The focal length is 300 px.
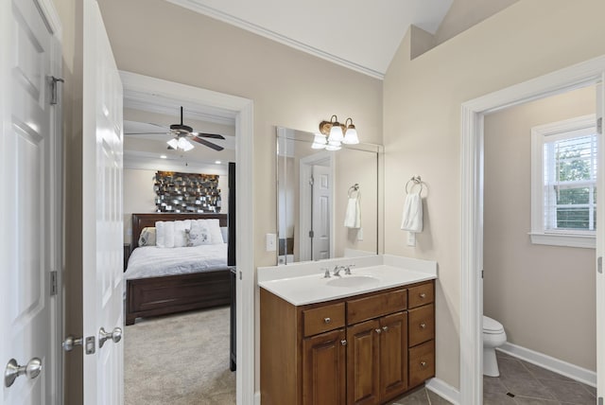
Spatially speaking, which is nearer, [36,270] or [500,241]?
[36,270]

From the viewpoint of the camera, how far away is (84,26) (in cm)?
102

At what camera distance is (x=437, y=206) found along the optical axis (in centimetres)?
240

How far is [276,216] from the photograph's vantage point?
89.5 inches

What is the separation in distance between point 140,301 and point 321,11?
12.5ft

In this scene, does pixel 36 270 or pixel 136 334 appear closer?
pixel 36 270

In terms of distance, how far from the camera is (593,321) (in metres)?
2.44

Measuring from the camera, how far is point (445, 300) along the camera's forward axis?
7.68 feet

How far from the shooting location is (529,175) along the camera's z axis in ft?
9.43

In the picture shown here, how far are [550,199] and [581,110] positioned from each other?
79cm

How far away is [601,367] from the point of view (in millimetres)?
1602

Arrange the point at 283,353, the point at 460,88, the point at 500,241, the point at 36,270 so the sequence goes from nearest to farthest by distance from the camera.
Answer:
the point at 36,270, the point at 283,353, the point at 460,88, the point at 500,241

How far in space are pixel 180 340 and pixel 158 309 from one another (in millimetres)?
857

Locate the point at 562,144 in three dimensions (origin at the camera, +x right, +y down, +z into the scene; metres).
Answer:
(2.31, -0.52, 2.69)

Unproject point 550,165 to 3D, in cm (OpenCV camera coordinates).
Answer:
(227, -34, 279)

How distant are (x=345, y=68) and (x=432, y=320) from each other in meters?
2.22

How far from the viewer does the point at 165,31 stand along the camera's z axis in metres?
1.88

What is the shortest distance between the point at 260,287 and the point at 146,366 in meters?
1.53

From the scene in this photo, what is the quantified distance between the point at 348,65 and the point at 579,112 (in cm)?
200

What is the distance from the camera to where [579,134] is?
8.51 feet

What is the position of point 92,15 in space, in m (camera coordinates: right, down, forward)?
(-0.73, -0.64, 1.05)

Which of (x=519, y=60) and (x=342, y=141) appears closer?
(x=519, y=60)

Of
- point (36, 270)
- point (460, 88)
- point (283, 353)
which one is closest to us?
point (36, 270)
